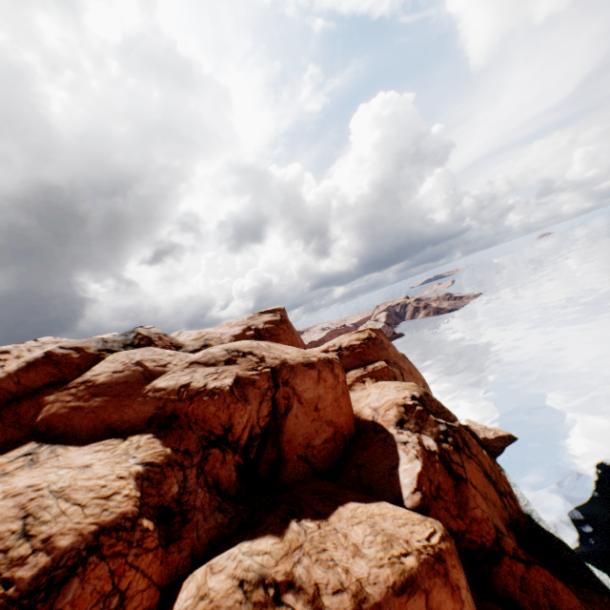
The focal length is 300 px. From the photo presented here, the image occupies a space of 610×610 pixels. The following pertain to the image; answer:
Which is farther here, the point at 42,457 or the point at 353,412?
the point at 353,412

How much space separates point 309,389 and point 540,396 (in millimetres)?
43423

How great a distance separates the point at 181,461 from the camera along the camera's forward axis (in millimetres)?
18078

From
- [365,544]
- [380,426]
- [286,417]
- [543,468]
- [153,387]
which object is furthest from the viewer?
[543,468]

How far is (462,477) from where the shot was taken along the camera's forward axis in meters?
22.7

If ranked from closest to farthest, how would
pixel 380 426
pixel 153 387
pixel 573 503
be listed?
pixel 153 387 → pixel 380 426 → pixel 573 503

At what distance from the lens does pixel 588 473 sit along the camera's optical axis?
3188 cm

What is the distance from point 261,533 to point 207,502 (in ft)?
12.9

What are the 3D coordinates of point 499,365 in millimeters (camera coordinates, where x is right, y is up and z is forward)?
(40980, -12725, 64125)

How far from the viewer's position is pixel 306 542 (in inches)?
591

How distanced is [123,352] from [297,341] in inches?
722

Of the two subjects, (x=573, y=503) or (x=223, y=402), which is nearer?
(x=223, y=402)

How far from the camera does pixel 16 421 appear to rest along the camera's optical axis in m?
19.0

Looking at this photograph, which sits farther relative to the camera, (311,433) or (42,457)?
(311,433)

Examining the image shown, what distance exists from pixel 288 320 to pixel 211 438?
1930cm

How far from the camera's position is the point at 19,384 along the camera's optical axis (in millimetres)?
20922

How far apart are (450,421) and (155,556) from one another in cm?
2615

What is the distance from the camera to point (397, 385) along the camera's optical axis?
3195 cm

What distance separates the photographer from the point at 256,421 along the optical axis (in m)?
22.0

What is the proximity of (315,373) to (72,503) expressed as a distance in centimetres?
1821

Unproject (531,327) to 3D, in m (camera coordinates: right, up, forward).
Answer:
(58.17, -5.76, 78.38)

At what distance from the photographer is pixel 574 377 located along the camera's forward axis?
162ft

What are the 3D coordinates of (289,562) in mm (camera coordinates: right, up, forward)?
(-712, -11669, 13805)
